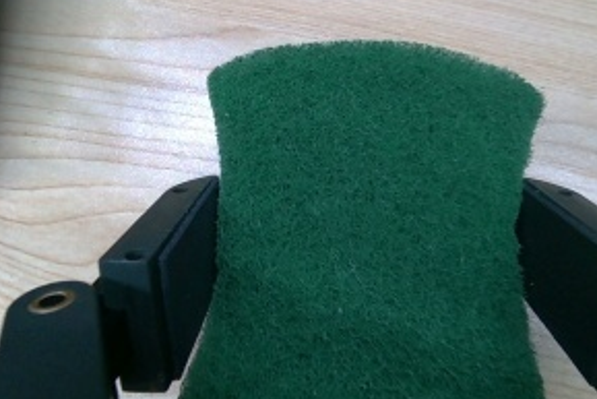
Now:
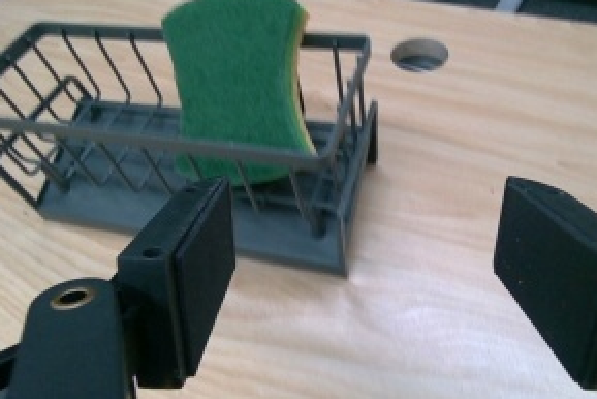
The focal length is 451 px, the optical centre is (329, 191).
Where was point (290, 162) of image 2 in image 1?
out of view
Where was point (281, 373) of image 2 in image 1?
out of view
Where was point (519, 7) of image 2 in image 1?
out of view
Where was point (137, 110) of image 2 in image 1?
out of view
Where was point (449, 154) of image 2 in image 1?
out of view
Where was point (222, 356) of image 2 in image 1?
out of view
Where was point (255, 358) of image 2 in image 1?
out of view
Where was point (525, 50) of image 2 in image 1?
out of view
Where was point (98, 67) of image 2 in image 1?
out of view
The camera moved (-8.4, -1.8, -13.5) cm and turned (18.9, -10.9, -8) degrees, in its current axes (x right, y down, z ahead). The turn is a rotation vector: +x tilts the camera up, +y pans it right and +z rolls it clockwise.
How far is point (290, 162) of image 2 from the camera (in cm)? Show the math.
In image 1: out of view, so can't triangulate
Estimated depth: about 19.6 cm
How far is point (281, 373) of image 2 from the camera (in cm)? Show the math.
In image 1: out of view, so can't triangulate
Estimated depth: about 23.8 cm
